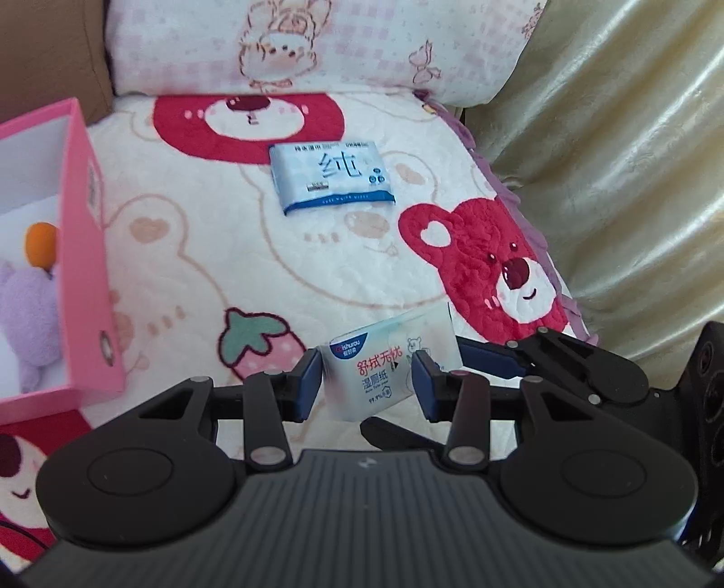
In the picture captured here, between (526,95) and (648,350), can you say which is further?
(526,95)

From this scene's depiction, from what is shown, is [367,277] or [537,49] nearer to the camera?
[367,277]

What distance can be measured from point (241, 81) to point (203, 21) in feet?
0.314

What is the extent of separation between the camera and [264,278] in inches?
10.82

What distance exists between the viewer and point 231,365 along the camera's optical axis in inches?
9.42

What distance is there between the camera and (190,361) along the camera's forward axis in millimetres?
228

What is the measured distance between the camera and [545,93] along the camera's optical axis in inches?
22.31

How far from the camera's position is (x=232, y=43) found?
10.76 inches

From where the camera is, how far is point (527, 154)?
0.694m

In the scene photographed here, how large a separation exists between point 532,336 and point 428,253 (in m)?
0.173

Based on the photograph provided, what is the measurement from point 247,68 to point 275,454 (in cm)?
38.6

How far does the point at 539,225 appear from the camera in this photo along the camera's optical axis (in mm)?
660

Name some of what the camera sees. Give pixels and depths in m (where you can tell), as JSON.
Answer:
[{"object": "open pink box", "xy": [86, 272], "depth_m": 0.164}, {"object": "larger blue-and-white wipe pack", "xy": [331, 177], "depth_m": 0.315}, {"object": "purple plush toy", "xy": [27, 317]}, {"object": "bear-print blanket", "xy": [204, 272], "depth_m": 0.257}, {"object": "pink checked pillow", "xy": [294, 45], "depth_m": 0.310}, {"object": "small white wet-wipe pack", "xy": [385, 362], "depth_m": 0.153}]

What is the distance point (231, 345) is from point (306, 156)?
197mm

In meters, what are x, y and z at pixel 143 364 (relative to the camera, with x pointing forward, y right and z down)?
(0.213, -0.169, 0.066)

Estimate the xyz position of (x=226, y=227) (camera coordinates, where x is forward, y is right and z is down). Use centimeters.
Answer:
(27.8, -12.1, -4.5)

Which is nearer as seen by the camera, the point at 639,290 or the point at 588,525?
the point at 588,525

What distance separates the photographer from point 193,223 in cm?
26.7
